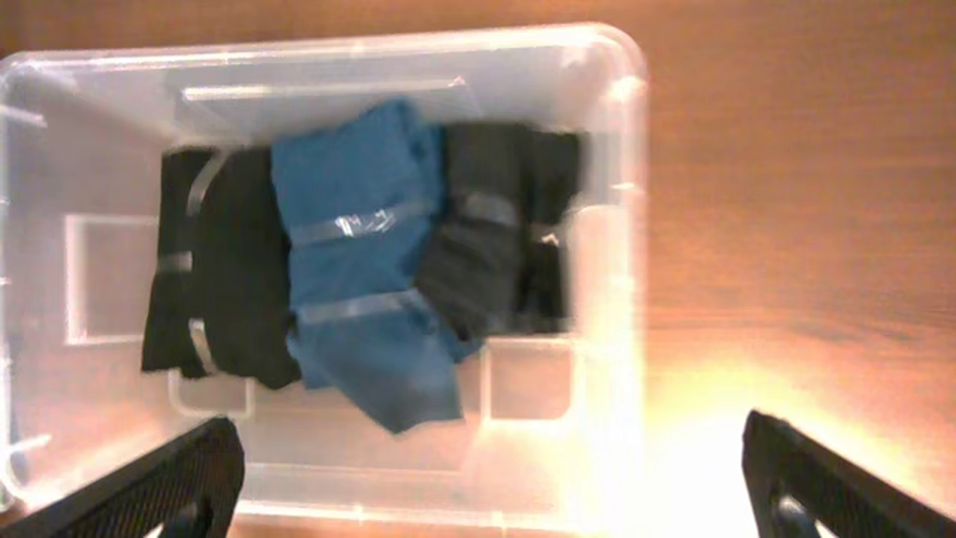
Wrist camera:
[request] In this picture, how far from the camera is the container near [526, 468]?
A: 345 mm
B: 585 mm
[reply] A: 345 mm
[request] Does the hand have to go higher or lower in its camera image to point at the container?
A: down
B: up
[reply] A: down
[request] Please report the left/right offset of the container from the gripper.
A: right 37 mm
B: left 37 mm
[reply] A: right 37 mm
